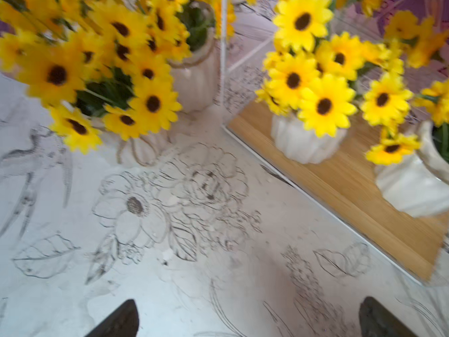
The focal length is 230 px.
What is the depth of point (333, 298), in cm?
23.9
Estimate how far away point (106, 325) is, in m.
0.077
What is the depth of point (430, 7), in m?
0.396
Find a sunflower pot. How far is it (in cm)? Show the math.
Location: (420, 186)
Edge pixels: (384, 198), (445, 160)
Apparent size = √((445 − 384)² + (198 − 160)²) = 72 px
True size ≈ 7.5 cm
Distance = focal length × true size ÷ apparent size = 230 × 7.5 ÷ 72 = 24.0 cm
